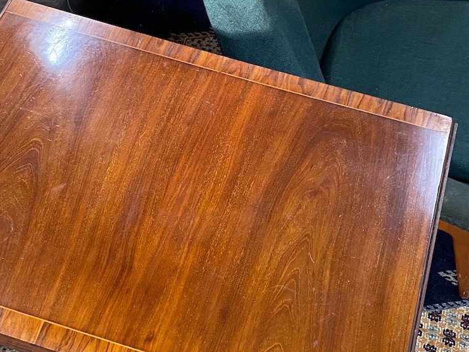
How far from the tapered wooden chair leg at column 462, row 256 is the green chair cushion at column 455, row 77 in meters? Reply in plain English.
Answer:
0.40 metres or so.
